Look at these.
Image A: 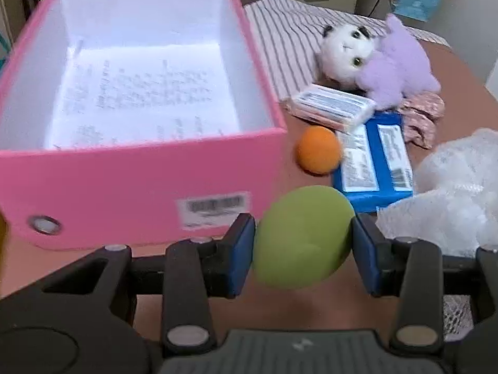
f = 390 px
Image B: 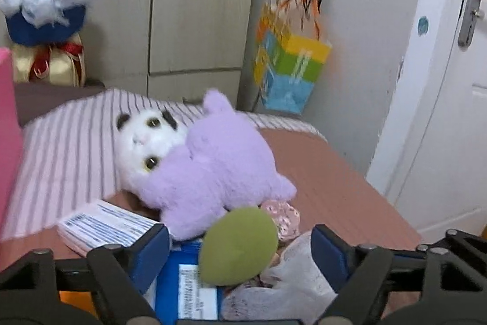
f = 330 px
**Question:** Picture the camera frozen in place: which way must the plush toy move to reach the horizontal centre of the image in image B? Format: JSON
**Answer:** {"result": "right"}

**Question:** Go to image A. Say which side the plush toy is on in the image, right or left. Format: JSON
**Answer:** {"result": "right"}

